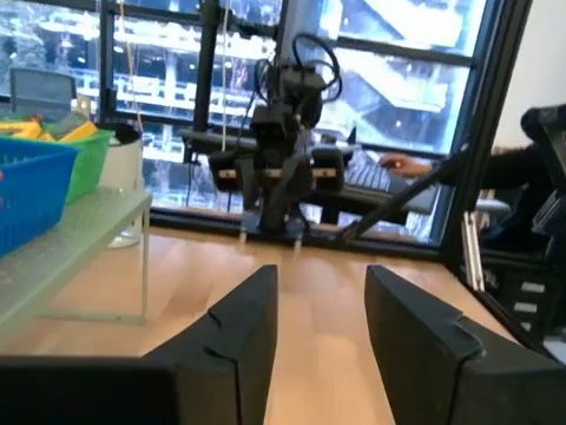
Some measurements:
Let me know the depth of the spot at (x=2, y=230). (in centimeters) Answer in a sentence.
The spot at (x=2, y=230) sits 21.0 cm from the camera.
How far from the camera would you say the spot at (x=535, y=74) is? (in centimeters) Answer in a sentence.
The spot at (x=535, y=74) is at a depth of 238.2 cm.
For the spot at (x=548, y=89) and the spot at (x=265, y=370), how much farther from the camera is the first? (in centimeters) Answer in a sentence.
The front-to-back separation from the spot at (x=265, y=370) back to the spot at (x=548, y=89) is 231.8 cm.
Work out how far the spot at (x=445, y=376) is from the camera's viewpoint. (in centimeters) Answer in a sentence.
The camera sees the spot at (x=445, y=376) at a depth of 6.2 cm.
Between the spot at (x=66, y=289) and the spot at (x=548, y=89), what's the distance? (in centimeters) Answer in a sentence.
The straight-line distance between the spot at (x=66, y=289) and the spot at (x=548, y=89) is 288.6 cm.
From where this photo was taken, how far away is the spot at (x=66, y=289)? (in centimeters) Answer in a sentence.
The spot at (x=66, y=289) is at a depth of 46.8 cm.
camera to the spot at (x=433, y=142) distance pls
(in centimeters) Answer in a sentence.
The distance between the lens and the spot at (x=433, y=142) is 305.0 cm.
